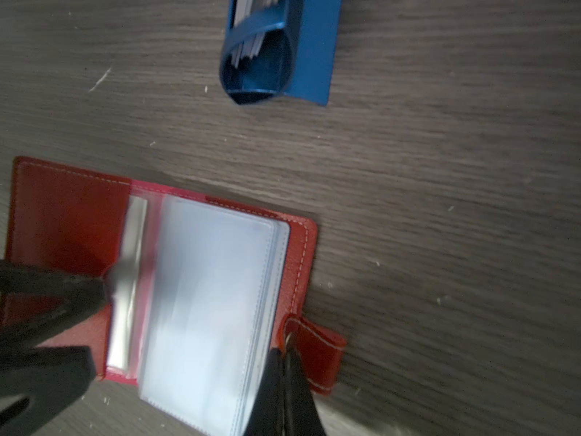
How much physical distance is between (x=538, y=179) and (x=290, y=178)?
8.5cm

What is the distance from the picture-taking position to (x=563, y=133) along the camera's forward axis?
0.08 m

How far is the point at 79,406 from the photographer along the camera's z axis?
0.16 meters

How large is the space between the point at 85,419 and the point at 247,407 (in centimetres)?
13.1

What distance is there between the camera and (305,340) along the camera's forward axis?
0.10 metres

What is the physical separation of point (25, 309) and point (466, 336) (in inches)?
7.03

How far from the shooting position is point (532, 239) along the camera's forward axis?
0.258 ft

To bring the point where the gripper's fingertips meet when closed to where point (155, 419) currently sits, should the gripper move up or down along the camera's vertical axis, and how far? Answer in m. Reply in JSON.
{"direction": "down", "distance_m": 0.054}

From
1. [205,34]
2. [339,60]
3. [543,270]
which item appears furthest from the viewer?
[205,34]

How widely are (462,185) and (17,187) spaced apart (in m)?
0.20

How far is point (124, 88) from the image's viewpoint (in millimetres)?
142

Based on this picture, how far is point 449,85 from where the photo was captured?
0.09m

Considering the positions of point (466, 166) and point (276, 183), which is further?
point (276, 183)

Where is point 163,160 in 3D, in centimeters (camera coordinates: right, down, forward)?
(-6.8, -2.9, 13.1)

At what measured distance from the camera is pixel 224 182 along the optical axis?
0.12 m

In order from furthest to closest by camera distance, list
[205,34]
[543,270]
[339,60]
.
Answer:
[205,34] → [339,60] → [543,270]

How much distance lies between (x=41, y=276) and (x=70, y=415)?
0.13 m

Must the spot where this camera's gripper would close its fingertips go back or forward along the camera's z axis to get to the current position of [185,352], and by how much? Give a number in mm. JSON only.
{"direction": "forward", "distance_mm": 20}

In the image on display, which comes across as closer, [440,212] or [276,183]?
[440,212]

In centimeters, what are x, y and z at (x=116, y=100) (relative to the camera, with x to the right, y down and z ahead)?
(-10.3, -6.5, 14.4)

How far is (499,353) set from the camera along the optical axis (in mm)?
82

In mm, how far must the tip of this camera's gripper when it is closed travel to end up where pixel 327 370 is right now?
19

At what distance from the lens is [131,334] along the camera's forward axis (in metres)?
0.12

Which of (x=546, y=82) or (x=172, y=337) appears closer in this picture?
(x=546, y=82)

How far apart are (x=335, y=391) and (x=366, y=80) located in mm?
118

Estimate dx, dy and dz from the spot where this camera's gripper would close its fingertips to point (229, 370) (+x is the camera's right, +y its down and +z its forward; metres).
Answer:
(-0.026, 0.013, 0.015)

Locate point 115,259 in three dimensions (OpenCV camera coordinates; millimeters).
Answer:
(-82, 18, 114)
